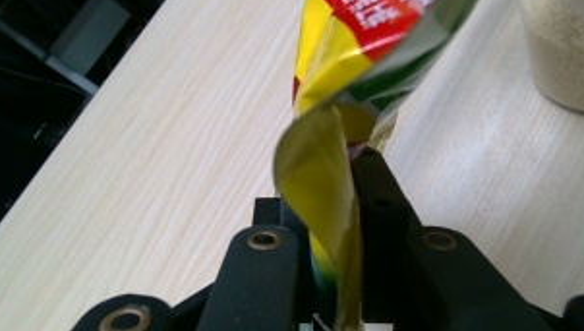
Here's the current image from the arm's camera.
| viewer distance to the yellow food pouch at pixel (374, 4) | 2.7 inches. |
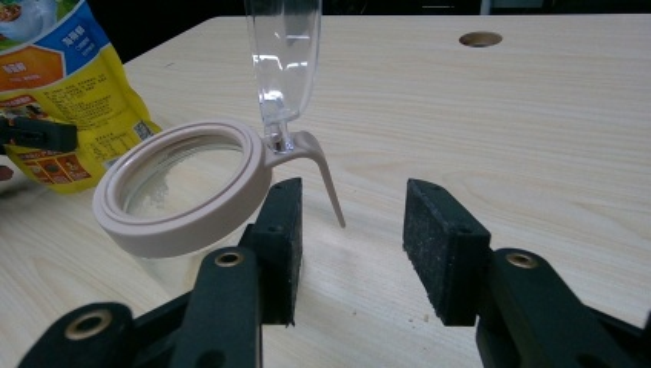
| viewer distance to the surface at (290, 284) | 3.0 inches. |
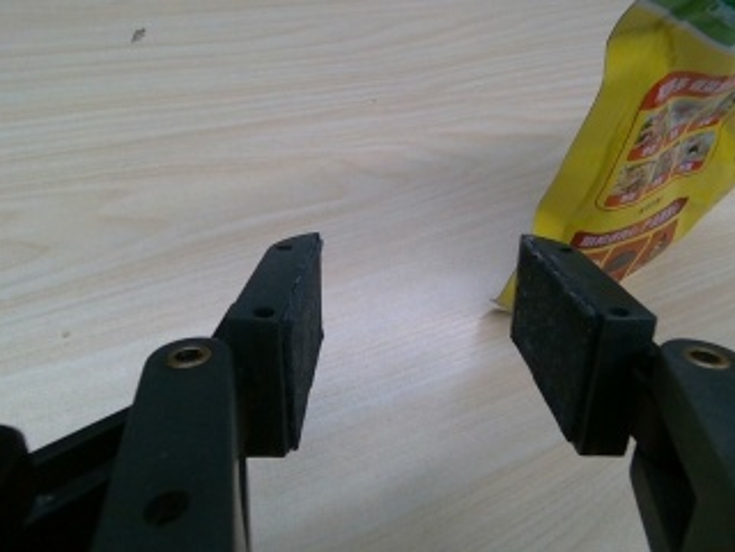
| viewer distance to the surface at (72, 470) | 2.6 inches. |
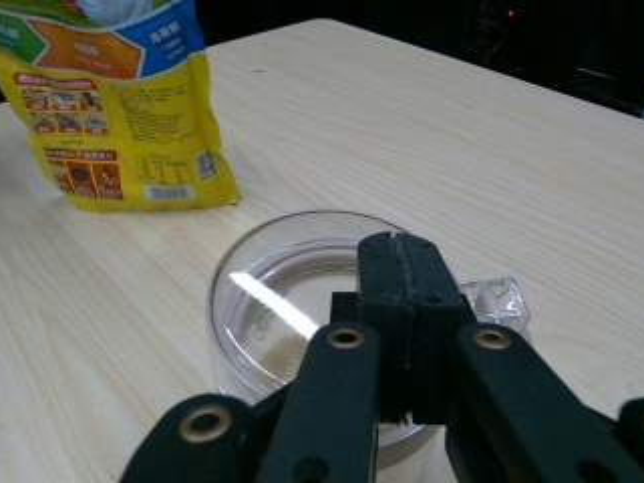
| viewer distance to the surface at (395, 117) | 17.3 inches. |
